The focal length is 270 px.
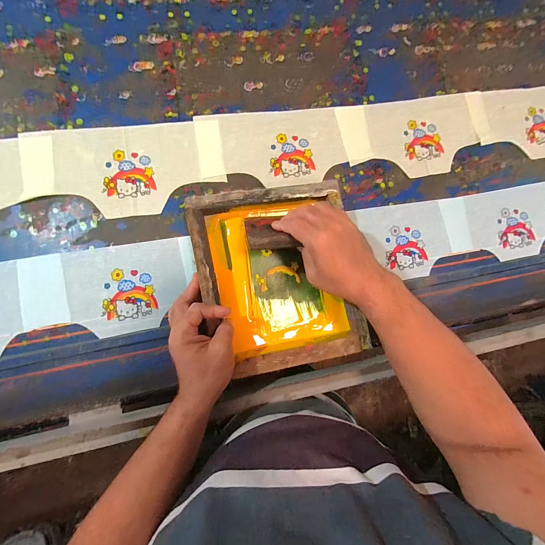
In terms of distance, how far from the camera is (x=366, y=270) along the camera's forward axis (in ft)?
1.100

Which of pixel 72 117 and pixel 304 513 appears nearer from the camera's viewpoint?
pixel 304 513

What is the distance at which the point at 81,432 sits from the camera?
39.0cm

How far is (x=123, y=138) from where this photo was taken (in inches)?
17.36

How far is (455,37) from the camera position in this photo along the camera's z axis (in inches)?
21.39

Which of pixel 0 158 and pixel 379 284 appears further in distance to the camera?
pixel 0 158

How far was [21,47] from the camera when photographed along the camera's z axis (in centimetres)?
43.3

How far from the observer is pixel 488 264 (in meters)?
0.509

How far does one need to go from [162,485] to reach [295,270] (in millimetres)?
334

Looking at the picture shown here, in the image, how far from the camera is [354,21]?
0.518 metres

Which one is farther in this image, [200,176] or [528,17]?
[528,17]

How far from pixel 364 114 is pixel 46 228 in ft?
1.884

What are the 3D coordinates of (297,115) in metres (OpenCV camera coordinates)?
(0.045, -0.281, 0.485)

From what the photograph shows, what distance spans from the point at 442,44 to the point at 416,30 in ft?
0.194

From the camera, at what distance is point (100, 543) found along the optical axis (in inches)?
10.88

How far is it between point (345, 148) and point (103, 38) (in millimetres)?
451

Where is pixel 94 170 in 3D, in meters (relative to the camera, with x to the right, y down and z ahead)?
(-0.284, -0.164, 0.432)

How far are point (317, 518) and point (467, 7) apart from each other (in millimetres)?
917

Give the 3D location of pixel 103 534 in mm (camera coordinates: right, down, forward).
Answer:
(-176, 273, 281)

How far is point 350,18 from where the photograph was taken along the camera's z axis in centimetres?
51.8

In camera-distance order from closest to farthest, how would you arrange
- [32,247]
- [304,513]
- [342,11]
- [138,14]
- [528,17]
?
1. [304,513]
2. [32,247]
3. [138,14]
4. [342,11]
5. [528,17]

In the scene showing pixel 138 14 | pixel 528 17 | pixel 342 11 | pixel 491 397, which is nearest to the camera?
pixel 491 397

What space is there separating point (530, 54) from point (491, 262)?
1.478 ft
